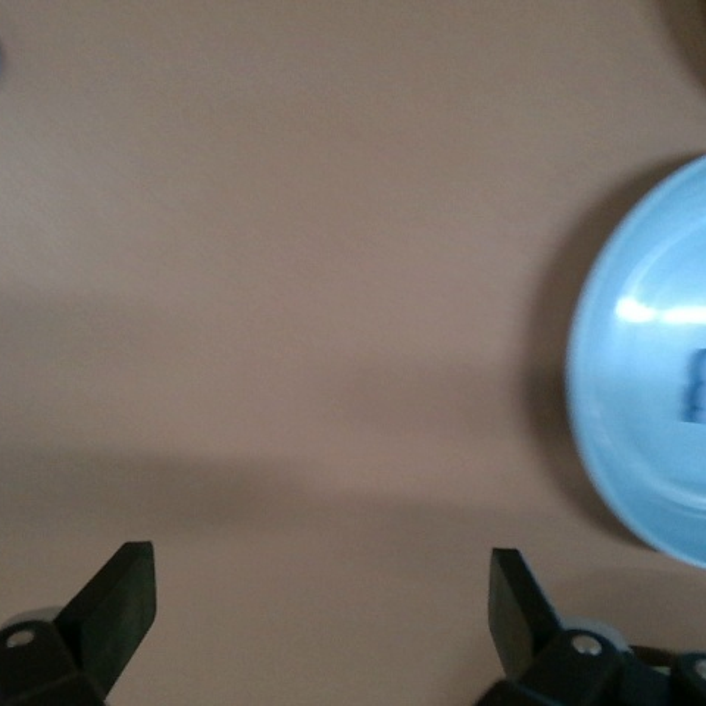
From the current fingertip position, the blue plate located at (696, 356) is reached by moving 17.0 cm right, 5.4 cm up and 10.9 cm forward.
